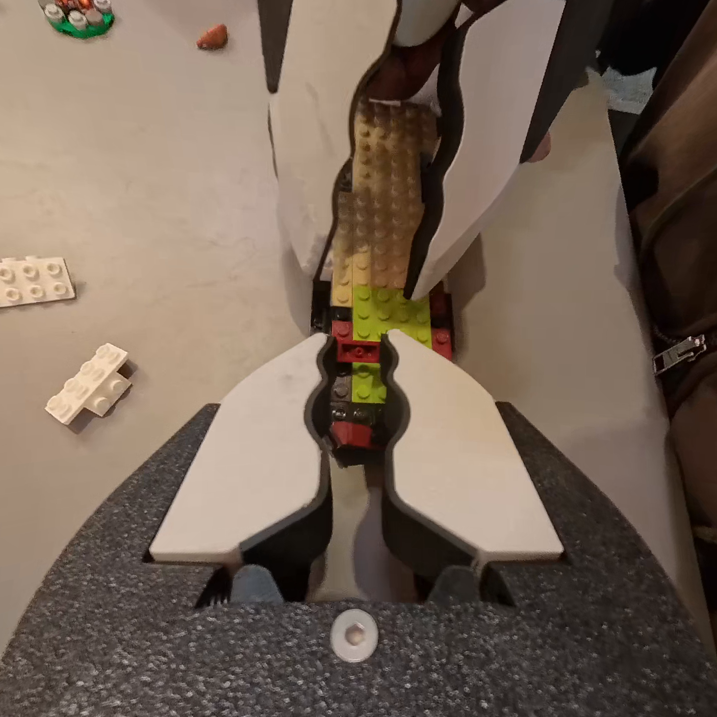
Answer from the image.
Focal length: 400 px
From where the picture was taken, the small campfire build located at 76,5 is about 0.21 m away.
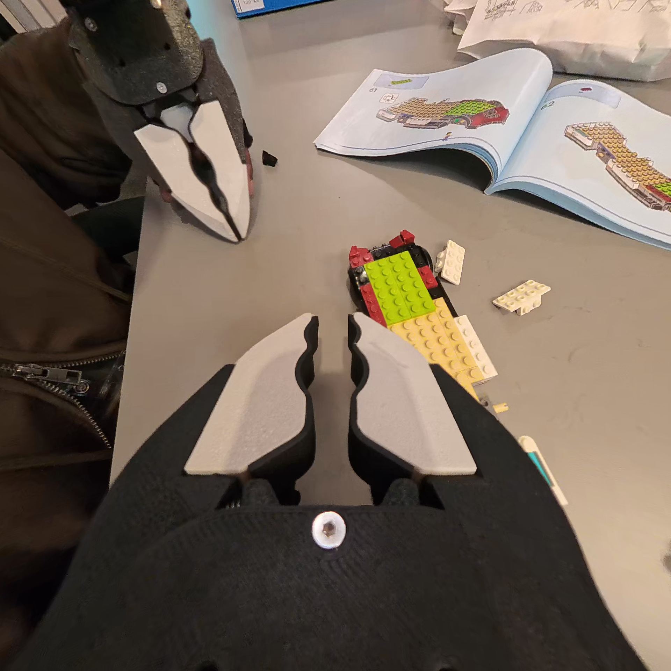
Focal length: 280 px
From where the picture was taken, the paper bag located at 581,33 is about 0.24 m away.
